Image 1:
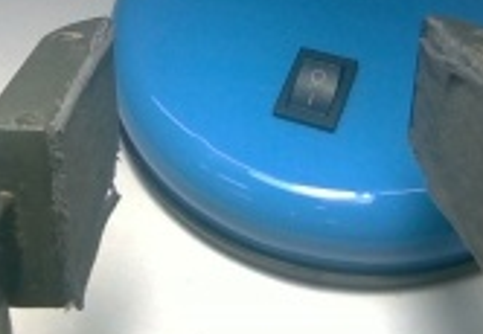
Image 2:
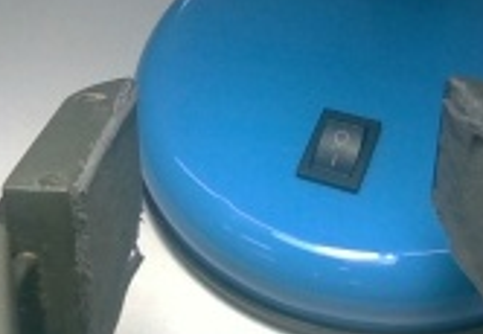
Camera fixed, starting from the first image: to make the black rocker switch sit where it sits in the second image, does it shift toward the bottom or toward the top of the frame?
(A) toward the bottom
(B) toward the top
(A) toward the bottom
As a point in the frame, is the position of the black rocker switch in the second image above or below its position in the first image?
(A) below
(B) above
(A) below
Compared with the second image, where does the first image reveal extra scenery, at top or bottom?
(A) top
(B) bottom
(B) bottom
